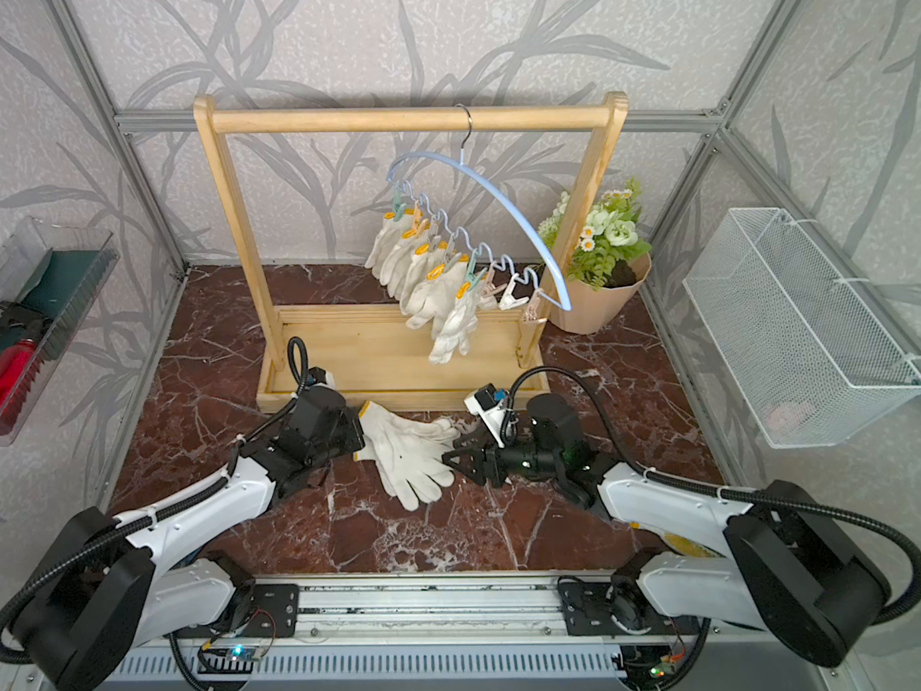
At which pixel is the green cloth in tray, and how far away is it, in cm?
(54, 292), 73.8 cm
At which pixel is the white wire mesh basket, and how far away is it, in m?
(817, 371), 0.629 m
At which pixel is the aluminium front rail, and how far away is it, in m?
(366, 641), 0.730 m
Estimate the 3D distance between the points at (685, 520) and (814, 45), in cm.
78.7
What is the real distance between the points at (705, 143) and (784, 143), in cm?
16.6
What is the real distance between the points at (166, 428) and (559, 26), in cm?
103.7
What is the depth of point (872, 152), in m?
0.695
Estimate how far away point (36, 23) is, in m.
0.777
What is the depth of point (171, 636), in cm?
72.4
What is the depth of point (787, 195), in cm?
82.0
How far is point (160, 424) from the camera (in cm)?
95.9
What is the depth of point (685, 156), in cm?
104.0
